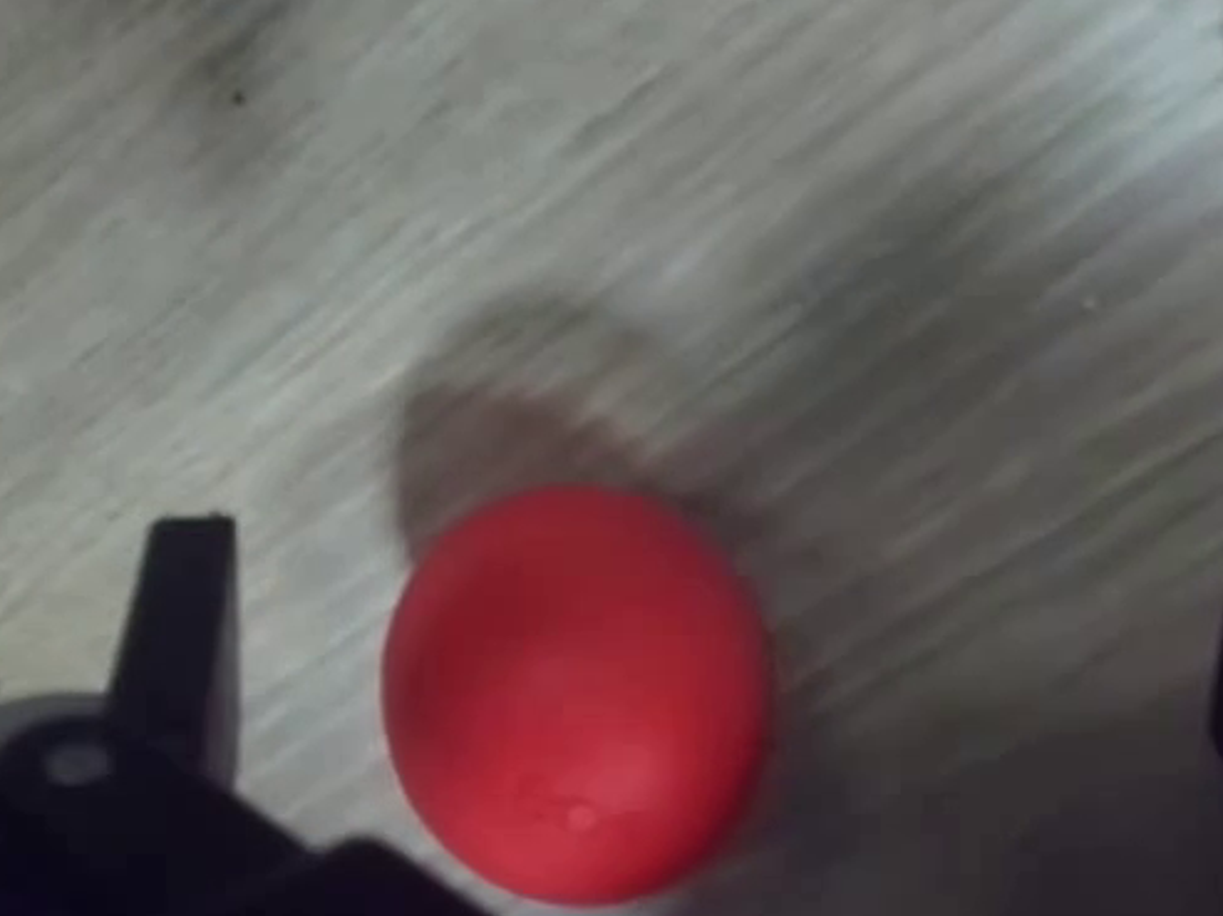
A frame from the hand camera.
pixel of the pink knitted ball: Not in this picture.
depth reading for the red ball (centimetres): 16.8
